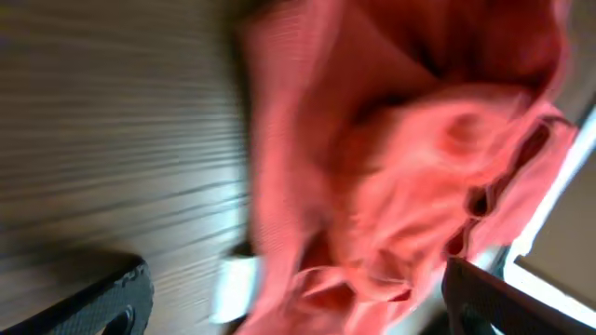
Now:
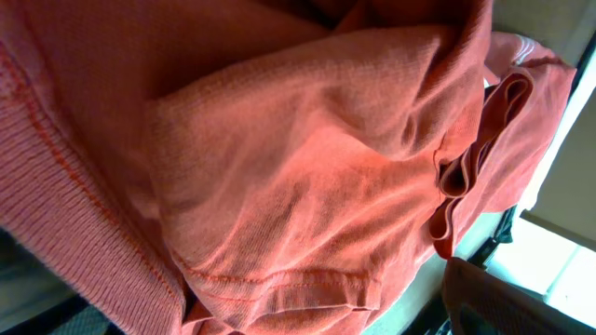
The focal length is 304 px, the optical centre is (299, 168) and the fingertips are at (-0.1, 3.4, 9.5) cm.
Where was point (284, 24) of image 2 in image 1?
[420, 74]
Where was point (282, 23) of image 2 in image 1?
[419, 73]
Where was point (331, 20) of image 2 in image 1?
[437, 72]
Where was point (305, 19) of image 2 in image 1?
[428, 71]
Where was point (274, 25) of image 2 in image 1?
[417, 72]
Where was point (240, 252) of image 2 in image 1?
[371, 215]
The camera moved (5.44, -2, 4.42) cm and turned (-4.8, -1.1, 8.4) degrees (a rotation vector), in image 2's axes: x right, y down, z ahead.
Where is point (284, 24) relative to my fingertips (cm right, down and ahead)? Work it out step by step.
Same point in image 1: (420, 74)
Lens distortion: small
With the camera's turn undone = (420, 74) rotated by (4.8, 1.1, -8.4) degrees = (413, 26)
Parallax in x = 413 - 284 = 129 px
Pixels from centre = 413 - 299 = 114 px
Depth = (focal length × move right - pixels from centre × move ahead) / parallax = (304 × 5.44 - 114 × 4.42) / 129 = (1653.76 - 503.88) / 129 = 1149.88 / 129 = 8.9 cm
Right of the camera = (x - centre x) × depth / focal length = (284 - 299) × 8.9 / 304 = -0.4 cm
Down from the camera = (y - centre y) × depth / focal length = (24 - 168) × 8.9 / 304 = -4.2 cm
Offset = (right, down, depth) - fingertips = (-0.4, -4.2, 8.9) - (-0.1, 3.4, 9.5) = (-0.3, -7.6, -0.6) cm
Would the fingertips close on that exact spot? no
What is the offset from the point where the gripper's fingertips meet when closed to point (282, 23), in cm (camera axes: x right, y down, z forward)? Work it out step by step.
Same point in image 1: (419, 73)
Lens distortion: small
With the camera's turn undone = (419, 73) rotated by (4.8, 1.1, -8.4) degrees = (412, 26)
Parallax in x = 412 - 282 = 130 px
Pixels from centre = 412 - 299 = 113 px
Depth = (focal length × move right - pixels from centre × move ahead) / parallax = (304 × 5.44 - 113 × 4.42) / 130 = (1653.76 - 499.46) / 130 = 1154.3 / 130 = 8.9 cm
Right of the camera = (x - centre x) × depth / focal length = (282 - 299) × 8.9 / 304 = -0.5 cm
Down from the camera = (y - centre y) × depth / focal length = (23 - 168) × 8.9 / 304 = -4.2 cm
Offset = (right, down, depth) - fingertips = (-0.5, -4.2, 8.9) - (-0.1, 3.4, 9.5) = (-0.4, -7.6, -0.6) cm
Would the fingertips close on that exact spot? no
